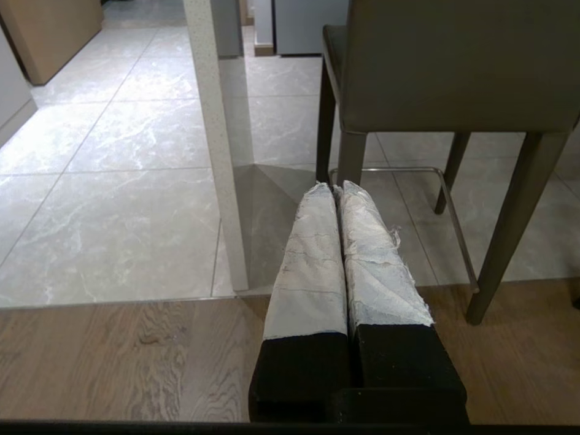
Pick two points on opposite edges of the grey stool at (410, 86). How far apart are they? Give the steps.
Actual span ≈ 51.5 cm
Edge pixels: (324, 44), (557, 159)
Span in pixels = √((557 − 324)² + (159 − 44)²) = 260 px
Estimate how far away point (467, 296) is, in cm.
108.4
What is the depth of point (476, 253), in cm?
120.2
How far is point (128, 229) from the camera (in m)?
1.264
